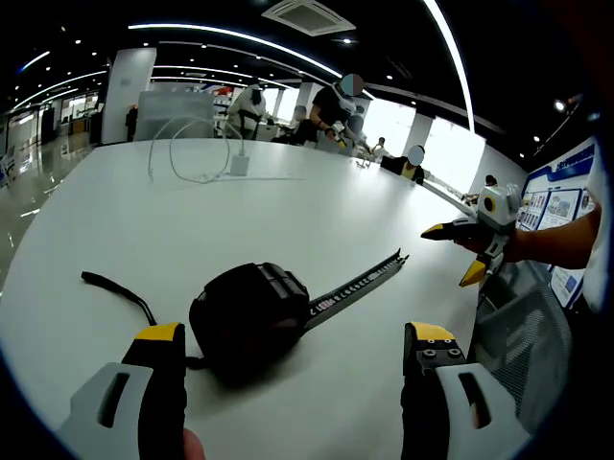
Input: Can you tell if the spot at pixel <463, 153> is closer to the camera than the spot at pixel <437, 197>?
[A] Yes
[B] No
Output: B
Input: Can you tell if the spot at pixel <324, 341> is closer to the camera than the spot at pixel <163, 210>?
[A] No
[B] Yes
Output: B
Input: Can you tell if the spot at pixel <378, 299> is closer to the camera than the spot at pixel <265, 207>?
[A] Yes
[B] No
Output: A
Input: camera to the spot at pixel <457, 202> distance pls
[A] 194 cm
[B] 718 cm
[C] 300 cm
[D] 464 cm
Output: A
